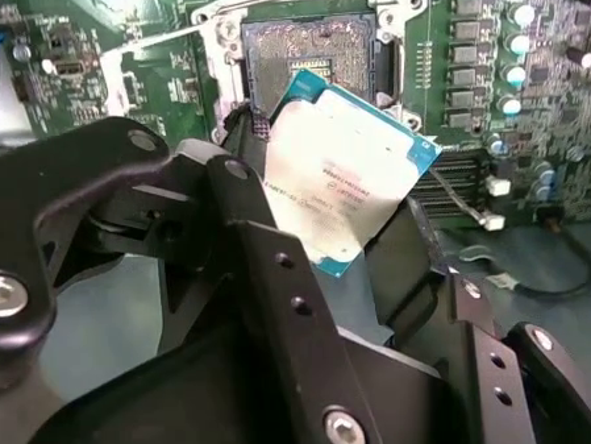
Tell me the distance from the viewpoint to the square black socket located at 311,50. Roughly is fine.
Roughly 24cm.
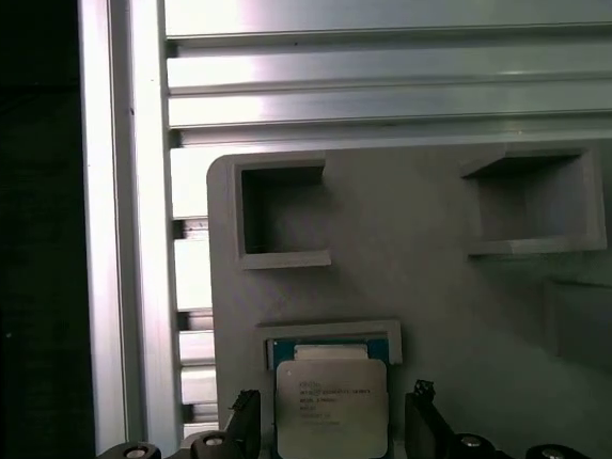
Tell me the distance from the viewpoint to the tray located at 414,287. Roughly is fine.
Roughly 18cm.
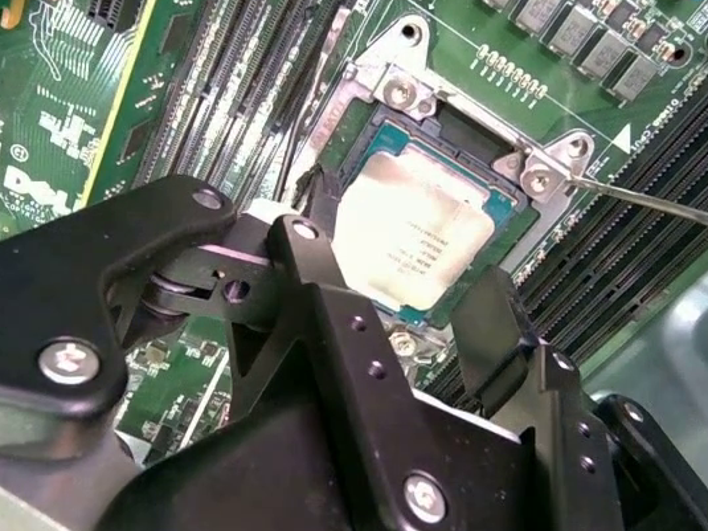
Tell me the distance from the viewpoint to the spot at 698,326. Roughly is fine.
Roughly 16cm.
